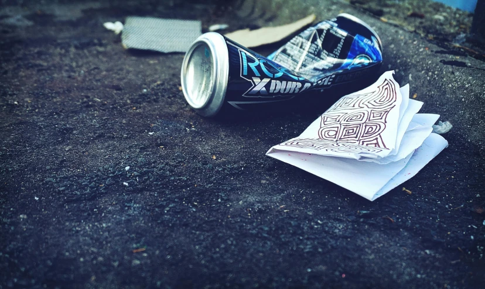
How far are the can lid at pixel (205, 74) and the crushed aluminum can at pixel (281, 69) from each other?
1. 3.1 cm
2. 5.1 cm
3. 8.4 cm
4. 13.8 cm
2
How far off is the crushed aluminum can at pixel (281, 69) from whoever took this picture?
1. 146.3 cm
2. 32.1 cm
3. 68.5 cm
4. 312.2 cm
2
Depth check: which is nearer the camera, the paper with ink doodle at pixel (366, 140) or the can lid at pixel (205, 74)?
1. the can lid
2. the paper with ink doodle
2
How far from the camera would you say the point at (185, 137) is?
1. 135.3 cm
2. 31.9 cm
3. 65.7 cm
2
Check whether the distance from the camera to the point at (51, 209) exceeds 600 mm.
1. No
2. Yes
1
